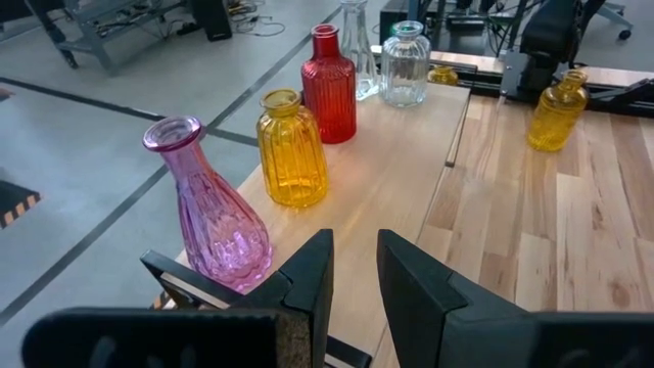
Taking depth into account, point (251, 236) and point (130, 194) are 194 cm apart.
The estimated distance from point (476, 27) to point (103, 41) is 340 cm.
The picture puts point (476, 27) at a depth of 279 cm.
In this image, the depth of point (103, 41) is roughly 310 cm.
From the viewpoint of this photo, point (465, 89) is 46 cm away.
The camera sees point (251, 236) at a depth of 26 cm.
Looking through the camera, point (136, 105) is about 262 cm away.
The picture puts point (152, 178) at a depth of 196 cm.
